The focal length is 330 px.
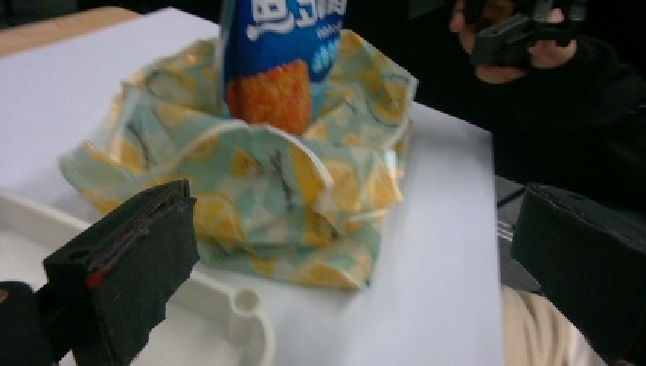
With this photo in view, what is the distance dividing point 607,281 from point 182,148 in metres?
0.176

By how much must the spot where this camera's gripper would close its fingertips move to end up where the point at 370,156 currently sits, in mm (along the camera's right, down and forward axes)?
(20, -24, 92)

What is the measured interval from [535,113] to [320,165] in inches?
13.18

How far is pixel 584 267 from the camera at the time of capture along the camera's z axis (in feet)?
0.234

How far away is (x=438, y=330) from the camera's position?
222 millimetres

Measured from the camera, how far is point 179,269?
0.083 m

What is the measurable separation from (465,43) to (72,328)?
366 millimetres

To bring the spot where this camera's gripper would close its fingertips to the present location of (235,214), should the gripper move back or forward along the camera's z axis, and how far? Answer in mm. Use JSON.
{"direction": "forward", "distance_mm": 59}

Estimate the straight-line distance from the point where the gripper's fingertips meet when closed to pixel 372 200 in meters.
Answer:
0.083

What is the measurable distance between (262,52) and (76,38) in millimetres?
320

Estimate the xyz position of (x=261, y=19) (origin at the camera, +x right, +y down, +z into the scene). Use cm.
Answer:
(-3.5, -9.3, 18.7)

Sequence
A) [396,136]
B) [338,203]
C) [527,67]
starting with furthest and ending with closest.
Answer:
[527,67] > [396,136] > [338,203]

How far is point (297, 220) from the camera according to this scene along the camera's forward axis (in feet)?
0.637

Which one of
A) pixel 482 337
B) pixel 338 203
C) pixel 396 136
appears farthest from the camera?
pixel 396 136

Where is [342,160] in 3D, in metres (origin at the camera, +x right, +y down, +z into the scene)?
(0.010, -0.012, 0.174)

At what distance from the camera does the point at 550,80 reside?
339 millimetres

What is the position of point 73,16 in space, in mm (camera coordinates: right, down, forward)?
(-349, -234, 459)

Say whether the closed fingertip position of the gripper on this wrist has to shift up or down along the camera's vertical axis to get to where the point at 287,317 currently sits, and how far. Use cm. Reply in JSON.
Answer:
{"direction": "down", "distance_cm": 7.6}

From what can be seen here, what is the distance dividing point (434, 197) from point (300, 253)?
167 millimetres

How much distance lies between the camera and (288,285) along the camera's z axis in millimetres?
220

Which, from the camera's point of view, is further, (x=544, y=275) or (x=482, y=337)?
(x=482, y=337)

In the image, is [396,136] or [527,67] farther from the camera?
[527,67]

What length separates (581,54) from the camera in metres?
0.321

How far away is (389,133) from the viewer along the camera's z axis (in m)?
0.314

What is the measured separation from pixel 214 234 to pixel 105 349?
127 mm

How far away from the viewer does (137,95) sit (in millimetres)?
217
